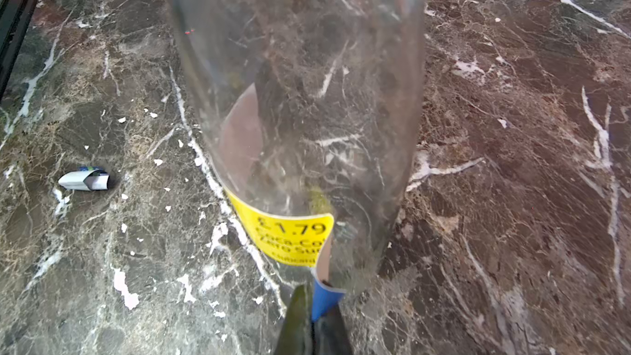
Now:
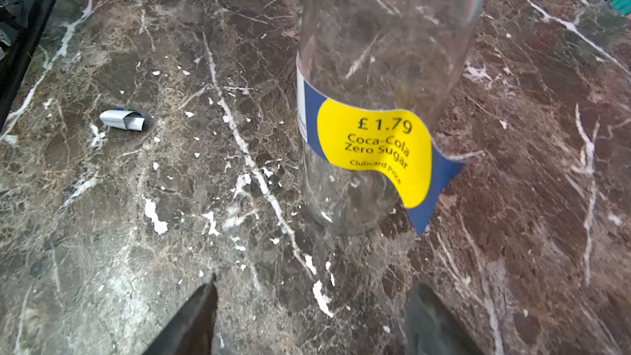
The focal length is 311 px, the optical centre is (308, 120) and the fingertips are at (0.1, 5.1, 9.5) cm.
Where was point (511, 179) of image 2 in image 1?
[518, 187]
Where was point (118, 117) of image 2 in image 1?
[79, 180]
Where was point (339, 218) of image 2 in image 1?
[328, 263]
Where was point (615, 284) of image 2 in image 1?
out of view
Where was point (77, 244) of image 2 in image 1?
[41, 334]
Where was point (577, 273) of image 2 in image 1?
[607, 292]
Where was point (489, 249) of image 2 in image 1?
[501, 277]
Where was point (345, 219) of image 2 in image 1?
[334, 262]
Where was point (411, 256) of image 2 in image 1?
[413, 298]
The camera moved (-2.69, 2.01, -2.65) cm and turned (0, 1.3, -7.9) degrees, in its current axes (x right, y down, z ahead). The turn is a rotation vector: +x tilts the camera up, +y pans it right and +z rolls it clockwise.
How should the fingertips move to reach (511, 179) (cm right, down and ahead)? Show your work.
Same point in image 1: (518, 187)
Lens distortion: small
Corrected for the turn = (518, 187) rotated by (0, -1.3, 7.9) degrees = (497, 213)
Shift in y = 213 - 179 = 34 px
Pixels from centre = 213 - 120 = 93 px
Depth = (focal length * move down - pixels from centre * move ahead) / shift = (311 * 2.01 - 93 * (-2.65)) / 34 = (625.11 - (-246.45)) / 34 = 871.56 / 34 = 25.6 cm
Right of the camera ≈ 16.7 cm
Down from the camera ≈ 4.5 cm
Offset = (right, down, depth) - fingertips = (16.7, 4.5, 25.6) - (0.1, 5.1, 9.5) = (16.6, -0.6, 16.1) cm
Between the fingers? no
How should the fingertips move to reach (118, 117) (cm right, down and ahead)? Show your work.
Same point in image 1: (79, 180)
Lens distortion: small
Corrected for the turn = (79, 180) rotated by (0, -1.3, 7.9) degrees = (62, 148)
Shift in x = 62 - 118 = -56 px
Pixels from centre = 62 - 308 = -246 px
Depth = (focal length * move right - pixels from centre * move ahead) / shift = (311 * (-2.69) - (-246) * (-2.65)) / (-56) = (-836.59 - 651.9) / (-56) = -1488.49 / (-56) = 26.6 cm
Right of the camera = (x - centre x) * depth / focal length = (118 - 308) * 26.6 / 311 = -16.3 cm
Down from the camera = (y - centre y) * depth / focal length = (117 - 120) * 26.6 / 311 = -0.3 cm
Offset = (right, down, depth) - fingertips = (-16.3, -0.3, 26.6) - (0.1, 5.1, 9.5) = (-16.4, -5.4, 17.1) cm
Between the fingers? no
